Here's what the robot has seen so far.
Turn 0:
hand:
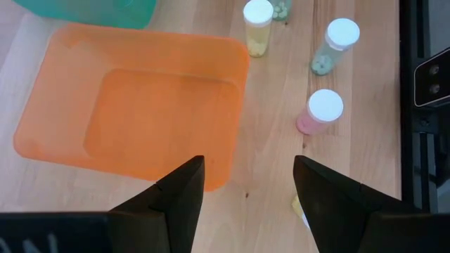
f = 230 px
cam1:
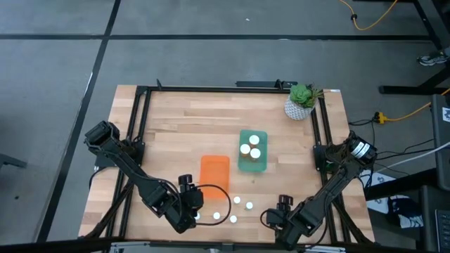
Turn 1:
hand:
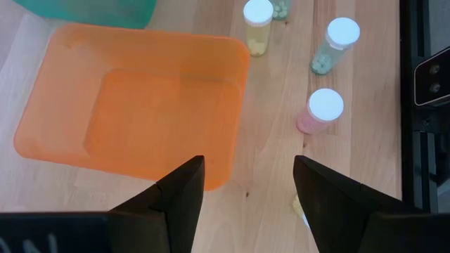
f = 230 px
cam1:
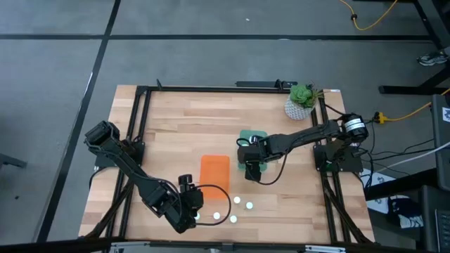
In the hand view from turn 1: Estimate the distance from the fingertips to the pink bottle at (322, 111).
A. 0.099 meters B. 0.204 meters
A
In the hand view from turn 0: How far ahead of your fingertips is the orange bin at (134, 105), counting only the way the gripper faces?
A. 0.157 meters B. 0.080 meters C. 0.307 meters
A
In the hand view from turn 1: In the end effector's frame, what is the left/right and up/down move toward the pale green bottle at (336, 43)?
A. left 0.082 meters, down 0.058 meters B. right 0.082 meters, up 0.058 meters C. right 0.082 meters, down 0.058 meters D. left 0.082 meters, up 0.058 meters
B
